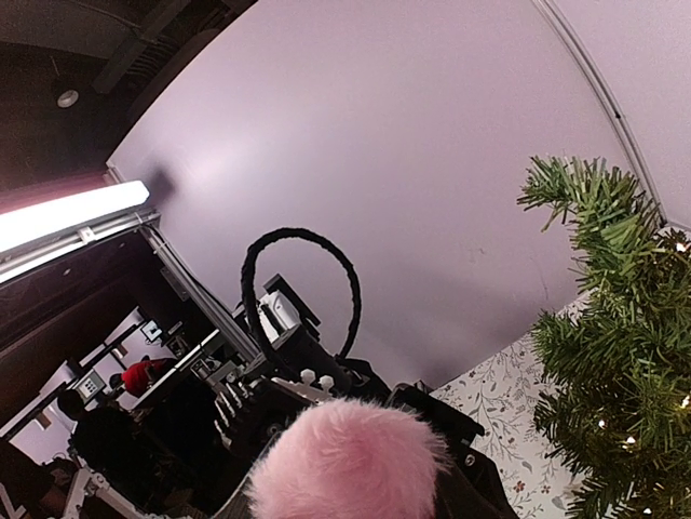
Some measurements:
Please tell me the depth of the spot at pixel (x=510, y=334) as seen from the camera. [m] That's 0.808 m.
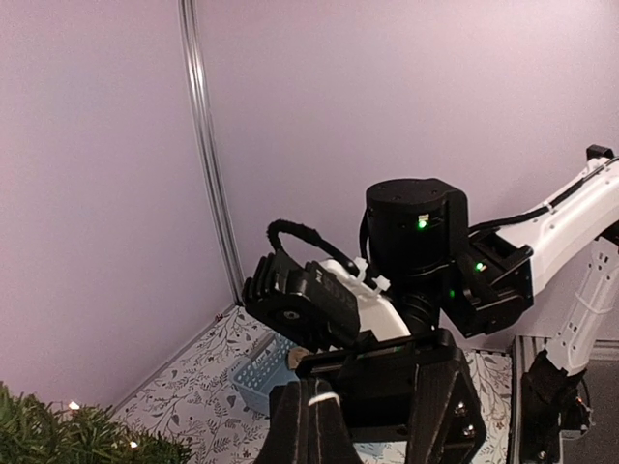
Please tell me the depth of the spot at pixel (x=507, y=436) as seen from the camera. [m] That's 0.400 m.
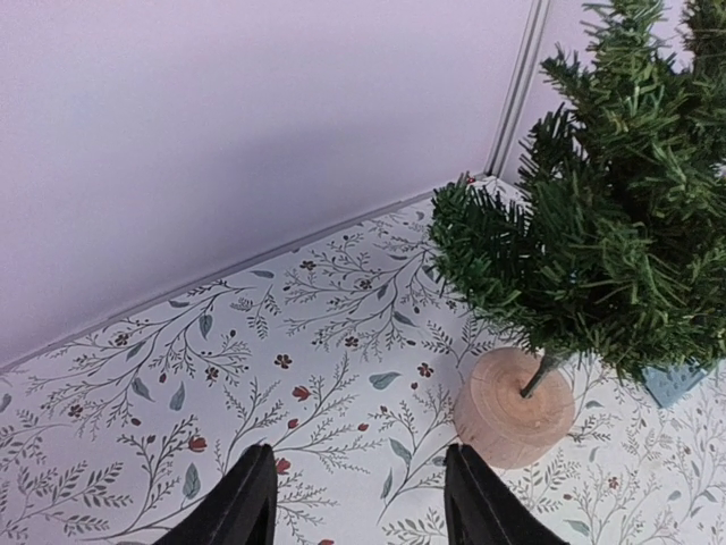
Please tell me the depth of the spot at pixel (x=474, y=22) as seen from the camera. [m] That's 0.521 m.
